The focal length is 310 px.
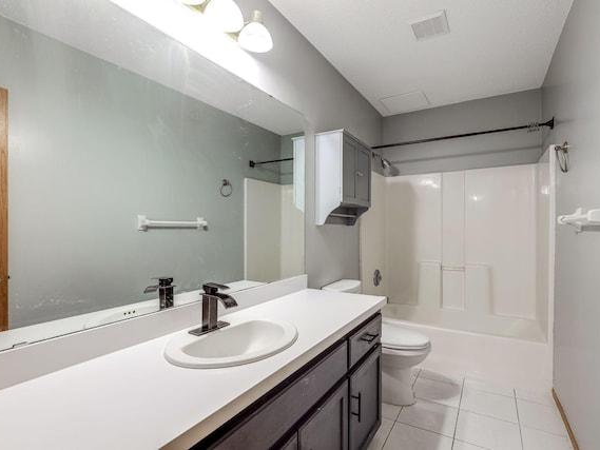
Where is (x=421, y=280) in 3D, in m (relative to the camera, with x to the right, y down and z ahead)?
(1.27, 0.59, 3.26)

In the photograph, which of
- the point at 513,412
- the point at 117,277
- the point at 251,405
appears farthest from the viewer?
the point at 513,412

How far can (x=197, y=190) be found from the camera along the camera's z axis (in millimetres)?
1341

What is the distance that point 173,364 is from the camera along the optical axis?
916 mm

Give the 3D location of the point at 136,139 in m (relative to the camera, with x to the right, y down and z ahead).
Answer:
(-0.57, -0.30, 1.12)

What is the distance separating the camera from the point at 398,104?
3186mm

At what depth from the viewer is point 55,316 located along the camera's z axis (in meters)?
0.91

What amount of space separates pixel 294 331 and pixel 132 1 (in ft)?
4.29

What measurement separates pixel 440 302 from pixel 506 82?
6.98 feet

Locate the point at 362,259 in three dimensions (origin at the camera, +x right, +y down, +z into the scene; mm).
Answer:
(573, 320, 2869)

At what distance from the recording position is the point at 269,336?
127cm

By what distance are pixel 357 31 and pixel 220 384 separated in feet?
7.04

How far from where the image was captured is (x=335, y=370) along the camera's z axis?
3.97 feet

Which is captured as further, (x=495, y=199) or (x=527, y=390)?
(x=495, y=199)

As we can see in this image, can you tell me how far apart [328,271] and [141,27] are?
176cm

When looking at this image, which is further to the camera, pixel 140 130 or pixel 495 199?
pixel 495 199

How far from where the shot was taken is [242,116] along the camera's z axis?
63.0 inches

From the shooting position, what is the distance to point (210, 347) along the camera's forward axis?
3.80 ft

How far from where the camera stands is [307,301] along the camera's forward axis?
168 cm

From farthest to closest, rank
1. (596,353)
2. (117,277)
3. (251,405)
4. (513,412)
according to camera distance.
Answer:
(513,412), (596,353), (117,277), (251,405)

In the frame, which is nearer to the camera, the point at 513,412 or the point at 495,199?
the point at 513,412

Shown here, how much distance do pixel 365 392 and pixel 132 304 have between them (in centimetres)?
110

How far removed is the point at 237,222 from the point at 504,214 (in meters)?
2.63
